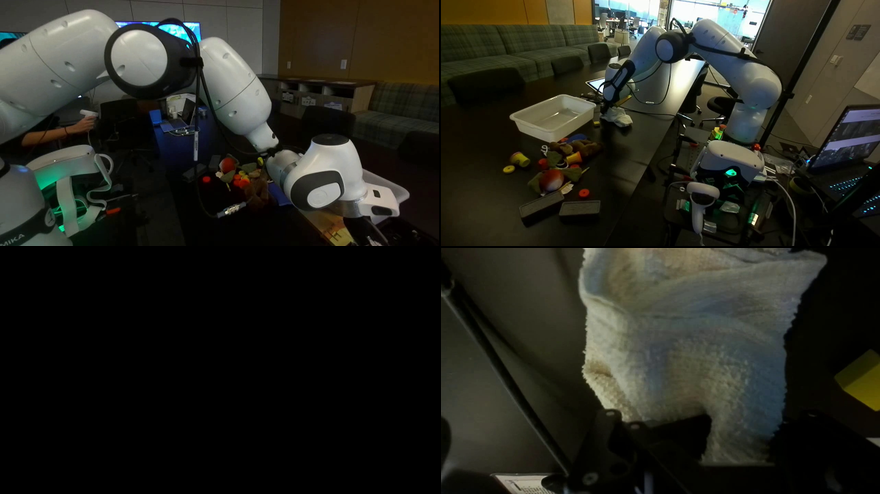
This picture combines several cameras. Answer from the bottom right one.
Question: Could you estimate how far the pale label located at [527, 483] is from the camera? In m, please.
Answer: Roughly 0.338 metres.

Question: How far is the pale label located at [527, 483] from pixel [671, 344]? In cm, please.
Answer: Roughly 32.2 centimetres.

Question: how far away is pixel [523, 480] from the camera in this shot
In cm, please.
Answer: Roughly 33.6 centimetres.

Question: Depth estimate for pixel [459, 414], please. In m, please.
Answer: Roughly 0.269 metres.

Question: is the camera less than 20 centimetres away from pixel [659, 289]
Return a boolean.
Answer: True

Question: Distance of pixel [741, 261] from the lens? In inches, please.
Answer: Roughly 5.1 inches.

